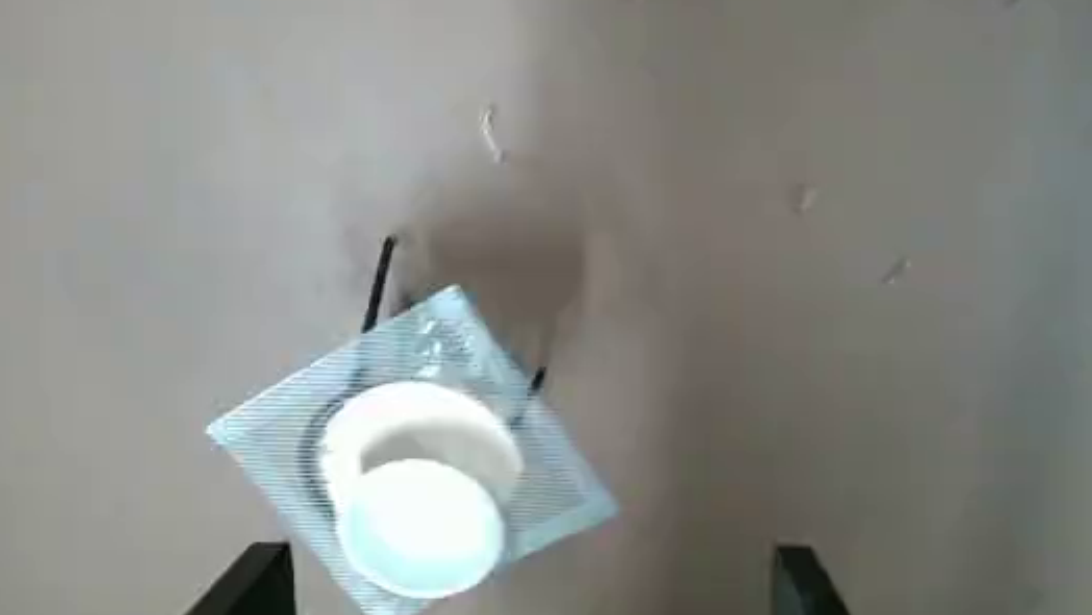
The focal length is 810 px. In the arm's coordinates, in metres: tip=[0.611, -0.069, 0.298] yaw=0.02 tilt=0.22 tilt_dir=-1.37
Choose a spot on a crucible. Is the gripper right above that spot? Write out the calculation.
Crucible: pixel (413, 493)
Where the gripper would land: (552, 202)
Offset right in the image ≈ -0.057 m
Offset up in the image ≈ -0.086 m
Image right, in the arm's axes = (cos(yaw), sin(yaw)) = (cos(0.02), sin(0.02)) = (1.000, 0.020)
Image up, in the arm's axes = (-sin(yaw), cos(yaw)) = (-0.020, 1.000)
Move = offset right × image right + offset up × image up = -0.057 × (1.000, 0.020) + (-0.086) × (-0.020, 1.000) = (-0.055, -0.087) m
Target = tip + move = (0.611, -0.069) + (-0.055, -0.087) = (0.556, -0.156) m
Length of the move = √((-0.055)² + (-0.087)²) = 0.103 m
Lined up (within 0.02 m)? 0.103 ≥ 0.02, so no
